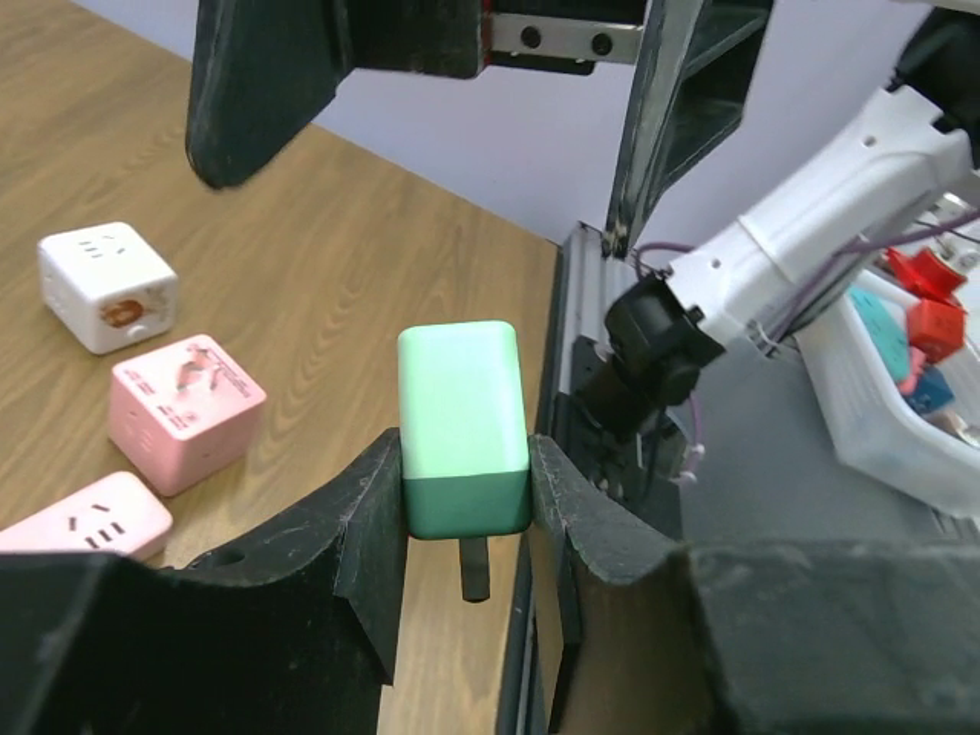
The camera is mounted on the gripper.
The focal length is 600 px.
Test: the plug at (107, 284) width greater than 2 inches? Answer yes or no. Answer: yes
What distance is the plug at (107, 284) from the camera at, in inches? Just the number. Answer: 14.1
